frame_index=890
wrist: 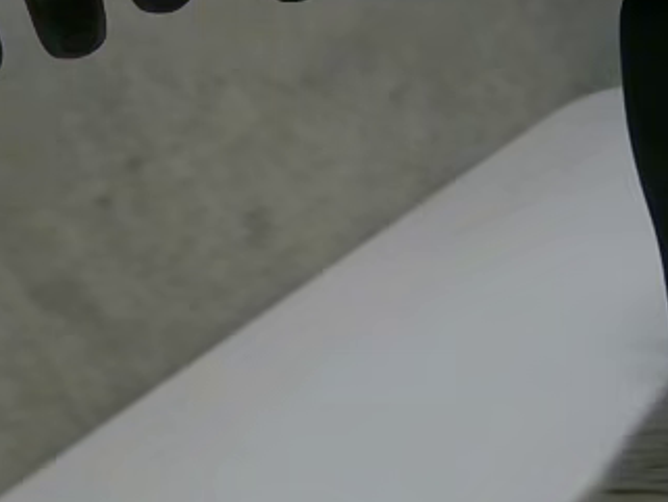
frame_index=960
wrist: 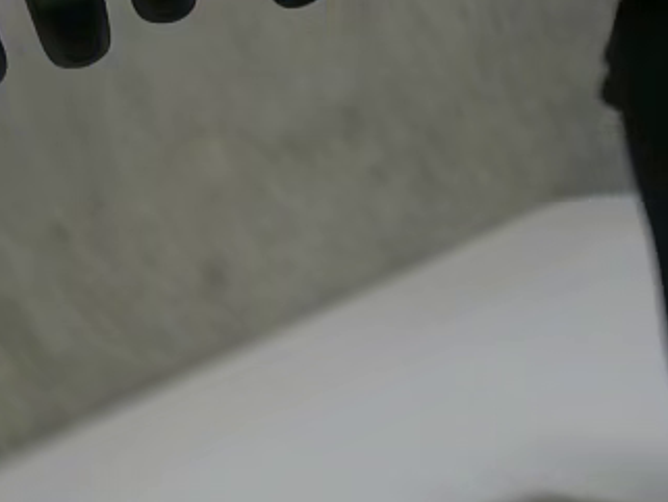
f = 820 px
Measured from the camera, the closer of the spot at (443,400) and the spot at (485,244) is the spot at (443,400).
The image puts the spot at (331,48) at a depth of 78 centimetres.
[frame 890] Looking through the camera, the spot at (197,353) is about 70 centimetres away.
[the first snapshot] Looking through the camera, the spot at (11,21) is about 62 centimetres away.
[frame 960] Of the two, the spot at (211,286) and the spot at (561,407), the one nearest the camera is the spot at (561,407).
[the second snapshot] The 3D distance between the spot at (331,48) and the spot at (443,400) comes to 39 centimetres.
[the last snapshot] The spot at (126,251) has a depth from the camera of 68 centimetres.
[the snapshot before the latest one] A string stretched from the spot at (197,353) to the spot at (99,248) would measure 12 centimetres.
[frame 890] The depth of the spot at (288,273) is 75 centimetres.
